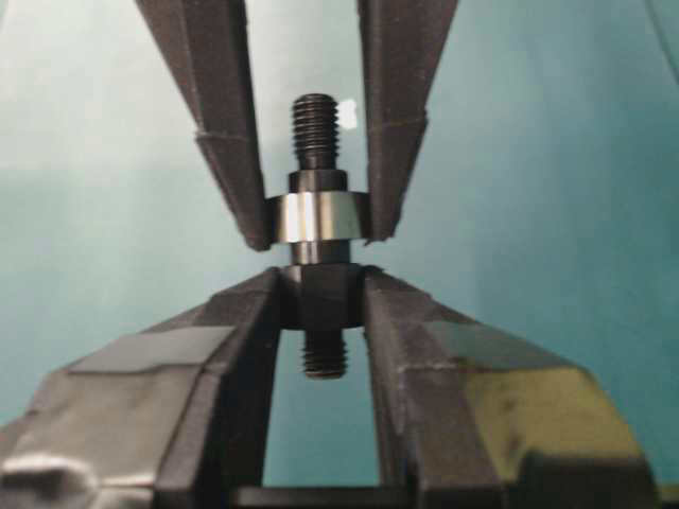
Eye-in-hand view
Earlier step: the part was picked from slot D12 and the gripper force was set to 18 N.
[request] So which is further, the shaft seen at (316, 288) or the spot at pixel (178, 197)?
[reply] the spot at pixel (178, 197)
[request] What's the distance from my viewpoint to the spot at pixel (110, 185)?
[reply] roughly 312mm
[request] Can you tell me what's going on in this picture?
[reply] Two dark gripper fingers at the top hold a shiny metal ring around a black threaded shaft, which is held from below by another pair of jaws against a teal background.
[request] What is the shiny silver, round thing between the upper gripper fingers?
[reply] A metal ring, like a washer or bearing
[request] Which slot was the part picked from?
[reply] Slot D12
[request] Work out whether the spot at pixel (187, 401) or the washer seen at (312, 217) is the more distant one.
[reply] the washer seen at (312, 217)
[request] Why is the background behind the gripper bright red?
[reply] It isn't red; it's a teal or blue-green colour.
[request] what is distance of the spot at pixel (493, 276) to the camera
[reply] roughly 273mm
